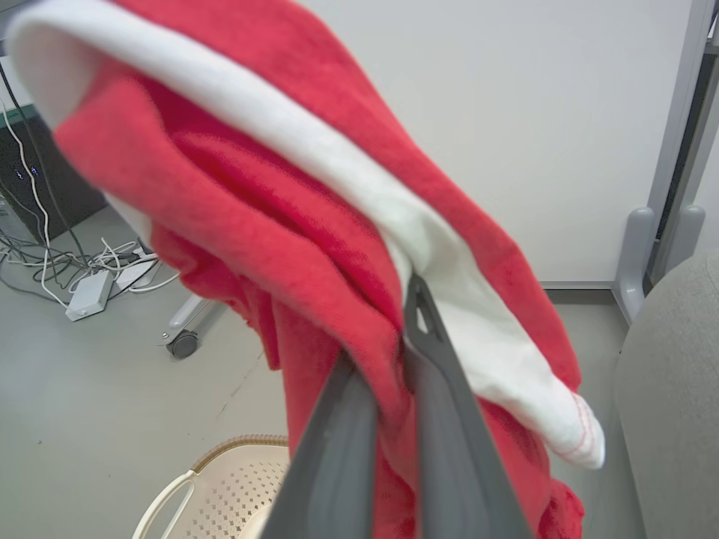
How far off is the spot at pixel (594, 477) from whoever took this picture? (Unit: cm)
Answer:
47.6
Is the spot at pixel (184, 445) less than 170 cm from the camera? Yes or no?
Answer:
Yes.
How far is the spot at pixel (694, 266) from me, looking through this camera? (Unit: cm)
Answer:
33.4
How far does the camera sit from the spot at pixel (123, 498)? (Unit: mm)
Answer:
625
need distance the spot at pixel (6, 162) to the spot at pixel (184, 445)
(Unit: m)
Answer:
1.470
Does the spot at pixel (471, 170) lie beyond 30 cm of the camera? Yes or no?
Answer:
Yes.
